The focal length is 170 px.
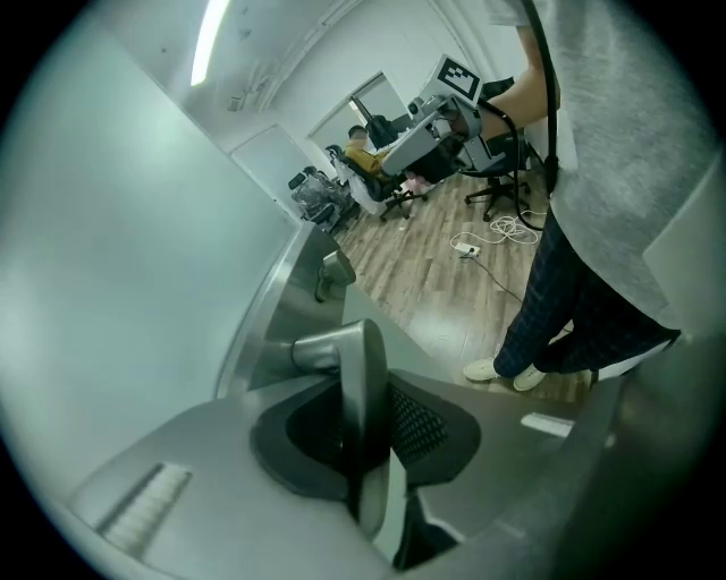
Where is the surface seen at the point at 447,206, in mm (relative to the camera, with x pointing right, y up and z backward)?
(854, 788, -1544)

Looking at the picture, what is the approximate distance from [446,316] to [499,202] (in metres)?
1.151

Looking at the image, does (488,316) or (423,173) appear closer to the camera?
(423,173)

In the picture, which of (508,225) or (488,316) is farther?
(508,225)

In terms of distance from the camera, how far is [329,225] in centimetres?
273.3

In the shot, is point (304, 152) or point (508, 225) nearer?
point (508, 225)

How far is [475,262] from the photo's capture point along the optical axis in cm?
104.9

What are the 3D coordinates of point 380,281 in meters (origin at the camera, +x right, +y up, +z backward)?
(0.153, 0.021, -1.511)

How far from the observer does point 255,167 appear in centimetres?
231.1

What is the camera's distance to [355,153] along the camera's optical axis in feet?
4.847

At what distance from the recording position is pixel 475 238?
1148mm

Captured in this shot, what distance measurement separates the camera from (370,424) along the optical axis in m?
0.061

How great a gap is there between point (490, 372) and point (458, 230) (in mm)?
1105

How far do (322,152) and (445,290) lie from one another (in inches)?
145.87

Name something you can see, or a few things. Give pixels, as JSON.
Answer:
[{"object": "lever", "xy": [359, 374]}]

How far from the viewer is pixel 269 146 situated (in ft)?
7.772

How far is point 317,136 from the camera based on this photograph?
106.27 inches

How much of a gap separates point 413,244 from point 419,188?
3.042ft
